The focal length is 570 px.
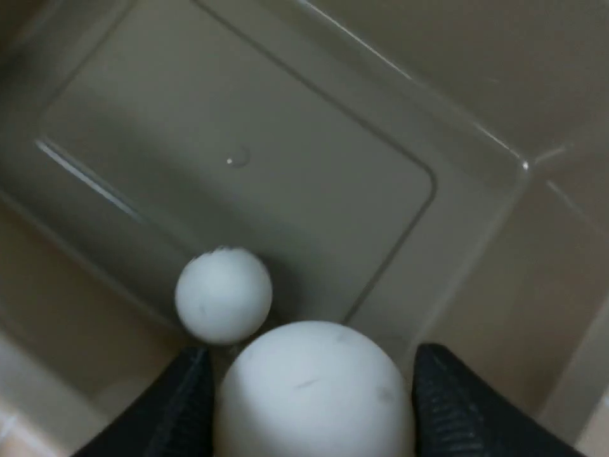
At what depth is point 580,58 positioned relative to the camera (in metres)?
0.229

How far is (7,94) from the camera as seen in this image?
27.1cm

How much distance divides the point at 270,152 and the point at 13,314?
13.7 cm

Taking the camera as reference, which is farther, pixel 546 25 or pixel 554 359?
pixel 546 25

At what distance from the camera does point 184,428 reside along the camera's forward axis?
0.092m

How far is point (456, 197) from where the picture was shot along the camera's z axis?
0.277 m

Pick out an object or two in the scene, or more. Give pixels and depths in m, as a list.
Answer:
- held ball (312, 393): 0.096 m

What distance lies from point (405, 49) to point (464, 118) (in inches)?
1.75

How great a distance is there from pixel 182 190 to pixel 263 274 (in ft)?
0.213

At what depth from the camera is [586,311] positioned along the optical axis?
18.7 cm

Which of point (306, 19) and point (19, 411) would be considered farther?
point (306, 19)

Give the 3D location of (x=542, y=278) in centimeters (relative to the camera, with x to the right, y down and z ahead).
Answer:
(9.0, 1.9, 22.1)

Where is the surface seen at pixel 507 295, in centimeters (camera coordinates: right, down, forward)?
(8.2, 2.7, 23.4)

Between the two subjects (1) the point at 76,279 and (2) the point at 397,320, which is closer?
(1) the point at 76,279

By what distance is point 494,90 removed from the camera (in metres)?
0.272

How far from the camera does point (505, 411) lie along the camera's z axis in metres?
0.088

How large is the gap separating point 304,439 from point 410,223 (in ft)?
0.622

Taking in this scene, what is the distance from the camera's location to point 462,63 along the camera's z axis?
0.893 ft
